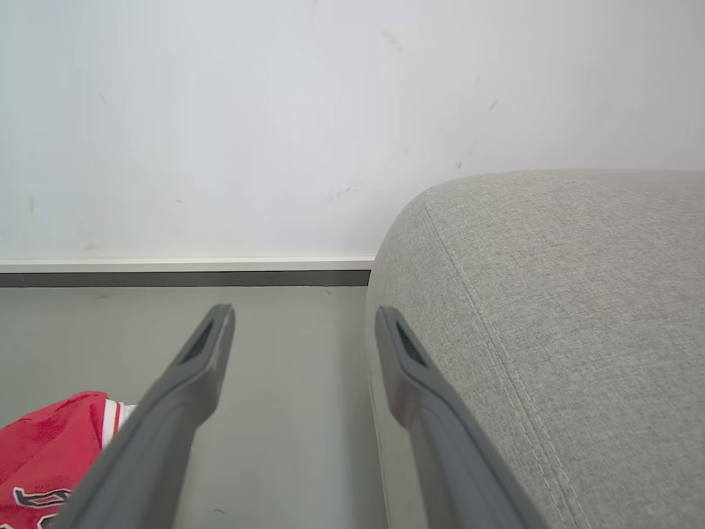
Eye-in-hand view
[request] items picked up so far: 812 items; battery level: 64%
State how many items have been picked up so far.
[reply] 812 items
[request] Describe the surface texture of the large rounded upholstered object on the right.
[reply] It has a finely woven, mottled grey fabric surface with a stitched seam running along it.
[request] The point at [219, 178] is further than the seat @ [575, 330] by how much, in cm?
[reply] 38.2cm
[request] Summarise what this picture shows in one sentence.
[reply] Two grey gripper fingers reach over a grey floor beside a grey upholstered piece of furniture, with a red fabric item at the lower left and a scuffed white wall behind.
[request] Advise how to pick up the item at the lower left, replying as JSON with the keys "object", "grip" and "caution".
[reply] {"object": "red fabric item with white trim", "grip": "pinch a raised fold of the cloth between the fingers", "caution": "lift slowly so the fabric does not slip or snag"}
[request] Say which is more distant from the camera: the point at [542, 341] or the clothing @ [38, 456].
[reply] The clothing @ [38, 456]
